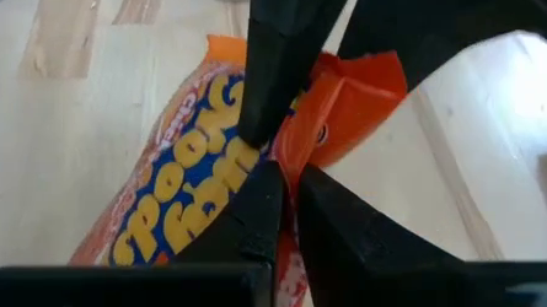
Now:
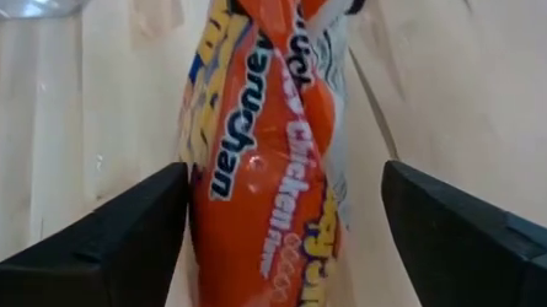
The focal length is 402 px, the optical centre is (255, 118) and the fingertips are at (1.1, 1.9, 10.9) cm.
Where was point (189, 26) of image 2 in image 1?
[90, 84]
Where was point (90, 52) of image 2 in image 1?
out of view
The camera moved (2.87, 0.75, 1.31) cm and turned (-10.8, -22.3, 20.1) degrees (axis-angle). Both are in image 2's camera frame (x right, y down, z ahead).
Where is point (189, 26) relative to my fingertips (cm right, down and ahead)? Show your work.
Match in image 1: (90, 84)
Lens distortion: small
Corrected for the turn = (90, 84) rotated by (10.8, 22.3, -20.1) degrees = (236, 42)
Shift in x = 236 - 189 = 47 px
Pixels from centre = 236 - 255 = -19 px
Depth = (focal length · move right - pixels from centre · move ahead) / shift = (402 · 2.87 - (-19) · 1.31) / 47 = (1153.74 - (-24.89)) / 47 = 1178.63 / 47 = 25.1 cm
Right of the camera = (x - centre x) · depth / focal length = (189 - 255) · 25.1 / 402 = -4.1 cm
Down from the camera = (y - centre y) · depth / focal length = (26 - 118) · 25.1 / 402 = -5.7 cm
From the fingertips = (right, down, depth) - fingertips = (-4.1, -5.7, 25.1) - (1.1, 1.9, 10.9) = (-5.2, -7.6, 14.2) cm
If I closed now, would that point be between the fingertips? no
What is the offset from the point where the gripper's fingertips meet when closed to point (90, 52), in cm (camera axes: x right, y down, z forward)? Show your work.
Match in image 1: out of view, so can't triangulate
Depth ≈ 28.8 cm
Right of the camera = (x - centre x) · depth / focal length = (90 - 255) · 28.8 / 402 = -11.8 cm
Down from the camera = (y - centre y) · depth / focal length = (52 - 118) · 28.8 / 402 = -4.7 cm
From the fingertips = (right, down, depth) - fingertips = (-11.8, -4.7, 28.8) - (1.1, 1.9, 10.9) = (-12.9, -6.6, 17.9) cm
If I closed now, would that point be between the fingertips? no
